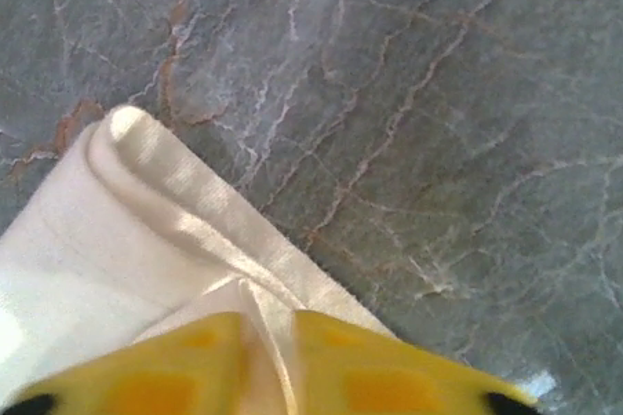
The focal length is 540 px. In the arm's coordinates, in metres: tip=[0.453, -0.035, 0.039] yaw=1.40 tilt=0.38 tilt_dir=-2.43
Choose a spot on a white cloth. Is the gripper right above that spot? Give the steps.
White cloth: pixel (134, 243)
Spot straight below the gripper: (290, 294)
Gap right in the picture ~ -0.033 m
Gap up in the picture ~ 0.009 m
Picture right, in the arm's axes = (cos(yaw), sin(yaw)) = (cos(1.40), sin(1.40)) = (0.170, 0.985)
Picture up, in the arm's axes = (-sin(yaw), cos(yaw)) = (-0.985, 0.170)
Move = gap right * picture right + gap up * picture up = -0.033 * (0.170, 0.985) + 0.009 * (-0.985, 0.170) = (-0.014, -0.031) m
New position = tip + move = (0.453, -0.035) + (-0.014, -0.031) = (0.439, -0.066) m
Distance to move = sqrt((-0.014)**2 + (-0.031)**2) = 0.034 m
Lined up (within 0.02 m)? 0.034 >= 0.02, so no
